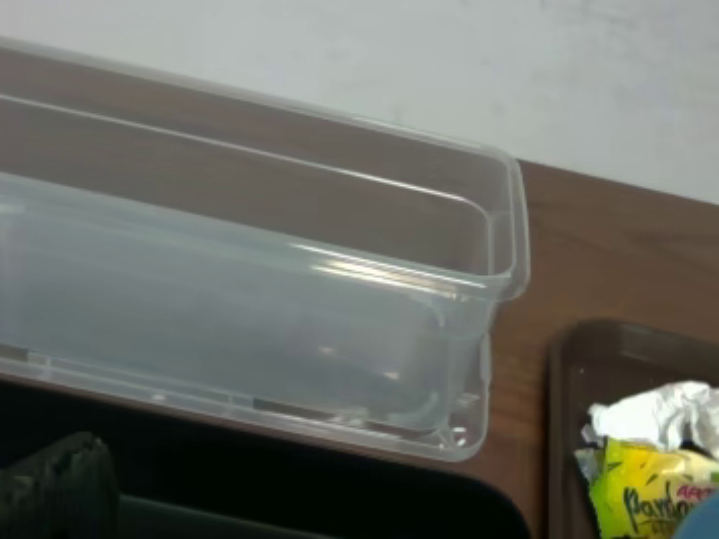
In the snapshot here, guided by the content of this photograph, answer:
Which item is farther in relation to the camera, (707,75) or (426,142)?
(707,75)

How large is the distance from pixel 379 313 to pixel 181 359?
0.098m

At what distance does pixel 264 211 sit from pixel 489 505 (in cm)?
21.9

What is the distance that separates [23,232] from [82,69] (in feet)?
0.405

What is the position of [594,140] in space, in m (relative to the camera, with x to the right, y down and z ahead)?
(0.219, -0.119, 0.588)

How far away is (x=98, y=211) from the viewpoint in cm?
26.5

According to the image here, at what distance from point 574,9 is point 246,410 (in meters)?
0.429

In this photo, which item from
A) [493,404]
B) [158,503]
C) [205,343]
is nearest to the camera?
[158,503]

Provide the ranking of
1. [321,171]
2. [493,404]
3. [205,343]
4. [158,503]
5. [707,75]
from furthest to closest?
1. [707,75]
2. [321,171]
3. [493,404]
4. [205,343]
5. [158,503]

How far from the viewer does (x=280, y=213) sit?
395 mm

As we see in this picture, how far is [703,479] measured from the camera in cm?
29.1

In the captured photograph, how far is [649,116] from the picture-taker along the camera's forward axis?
567mm

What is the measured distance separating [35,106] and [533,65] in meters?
0.392

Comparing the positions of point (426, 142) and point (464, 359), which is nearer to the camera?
point (464, 359)

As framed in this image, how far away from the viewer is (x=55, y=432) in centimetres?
26.3

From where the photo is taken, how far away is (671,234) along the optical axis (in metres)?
0.530

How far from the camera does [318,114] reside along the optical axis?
1.163ft

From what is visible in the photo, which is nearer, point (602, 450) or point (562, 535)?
point (562, 535)

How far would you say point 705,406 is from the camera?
304 mm

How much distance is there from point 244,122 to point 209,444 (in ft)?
0.589

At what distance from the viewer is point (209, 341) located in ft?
0.982

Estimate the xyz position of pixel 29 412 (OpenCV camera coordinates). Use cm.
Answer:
(-12.4, 5.3, 26.3)

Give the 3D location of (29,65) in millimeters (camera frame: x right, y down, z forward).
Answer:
(-176, -109, 363)
